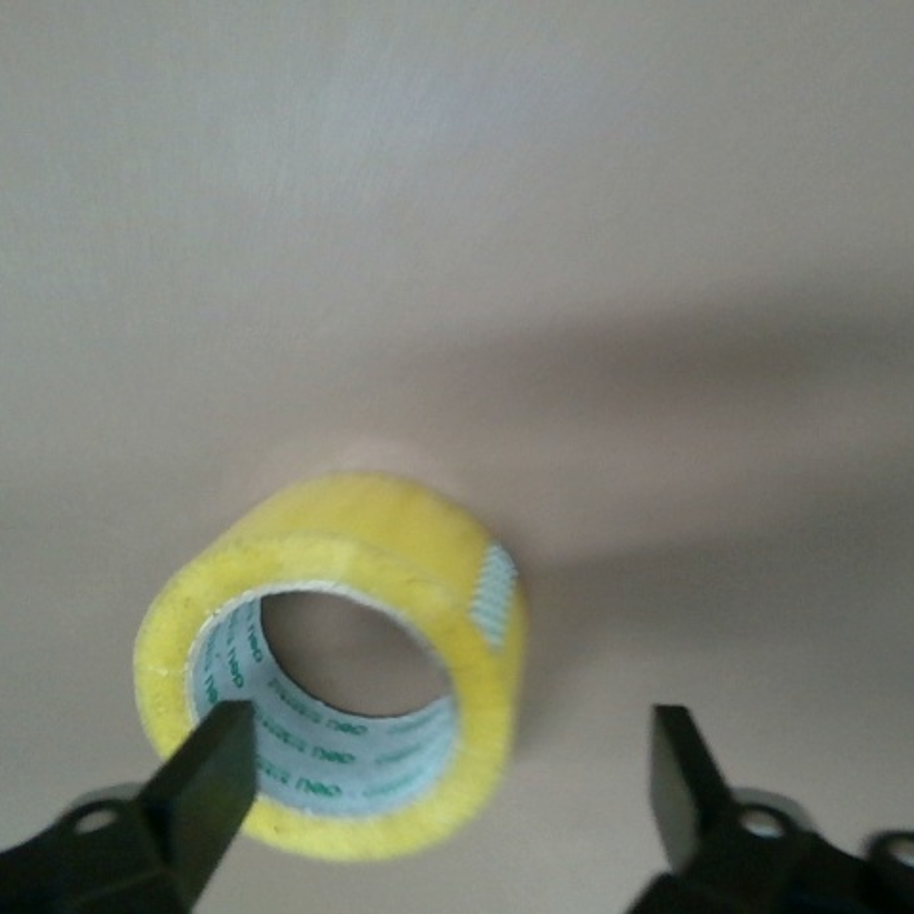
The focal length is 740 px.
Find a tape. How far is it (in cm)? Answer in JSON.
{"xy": [355, 785], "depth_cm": 20.5}
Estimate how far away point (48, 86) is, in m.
0.203
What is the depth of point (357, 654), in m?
0.236
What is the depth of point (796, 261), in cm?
20.3
